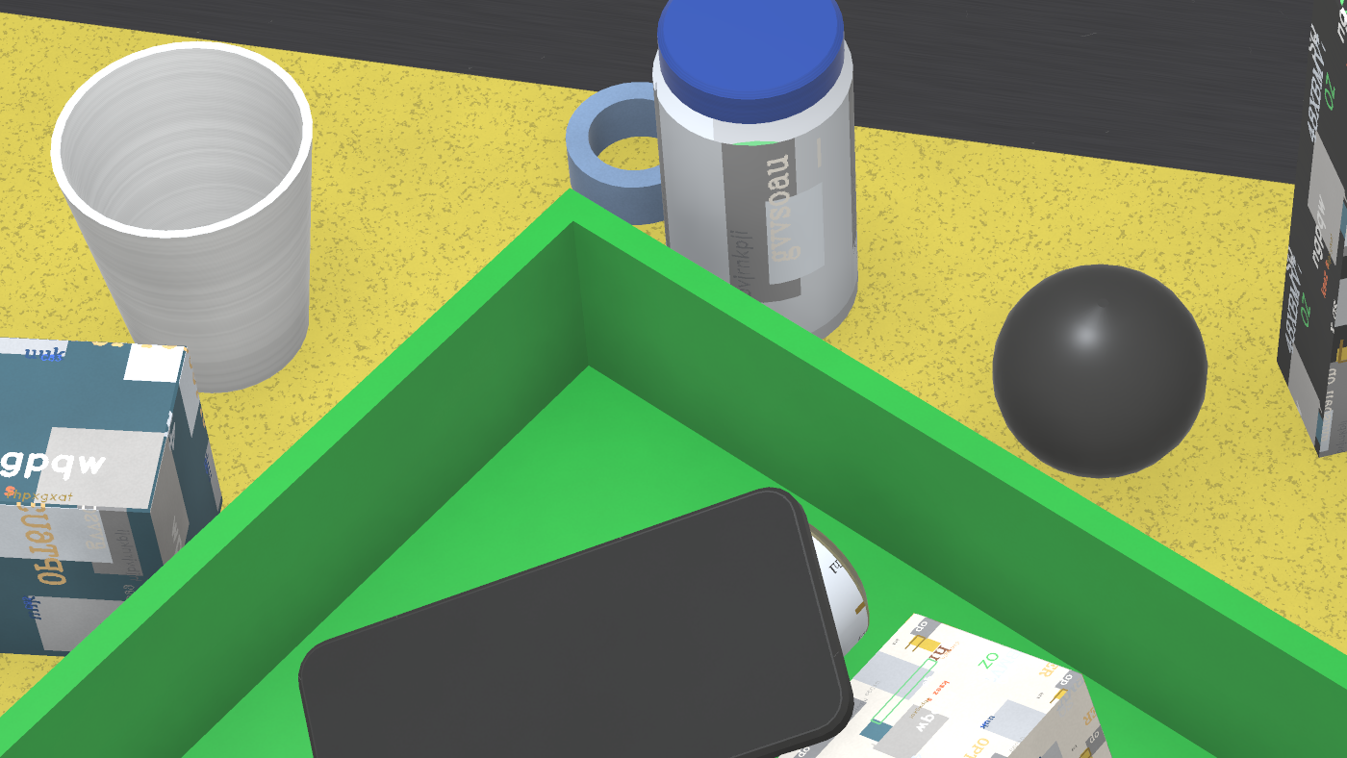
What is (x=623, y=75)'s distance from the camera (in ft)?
8.043

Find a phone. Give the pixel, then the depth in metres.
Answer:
(604, 653), 1.149 metres

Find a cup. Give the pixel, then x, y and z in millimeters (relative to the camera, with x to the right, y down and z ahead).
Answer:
[190, 171], at (-157, -67, 1336)

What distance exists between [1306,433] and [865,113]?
3.739 feet

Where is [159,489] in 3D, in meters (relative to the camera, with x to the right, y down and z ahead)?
(-0.152, 0.033, 1.214)

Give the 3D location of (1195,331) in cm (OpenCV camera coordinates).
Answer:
(16.1, -1.5, 126.5)

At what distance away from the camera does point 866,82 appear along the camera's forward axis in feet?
8.000

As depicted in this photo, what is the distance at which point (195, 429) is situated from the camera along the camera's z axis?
49.60 inches

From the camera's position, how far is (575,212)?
4.179ft

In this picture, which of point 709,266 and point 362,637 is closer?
point 362,637

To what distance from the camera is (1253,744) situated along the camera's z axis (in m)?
1.204

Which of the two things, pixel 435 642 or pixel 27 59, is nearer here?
pixel 435 642

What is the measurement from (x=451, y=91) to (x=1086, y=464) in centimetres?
28.1

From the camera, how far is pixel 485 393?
4.205ft

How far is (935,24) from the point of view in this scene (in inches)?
97.03

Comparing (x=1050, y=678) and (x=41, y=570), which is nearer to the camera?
(x=1050, y=678)

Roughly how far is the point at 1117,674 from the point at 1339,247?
143mm

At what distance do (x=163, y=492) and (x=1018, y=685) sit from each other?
270 mm

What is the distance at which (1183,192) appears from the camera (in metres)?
1.364
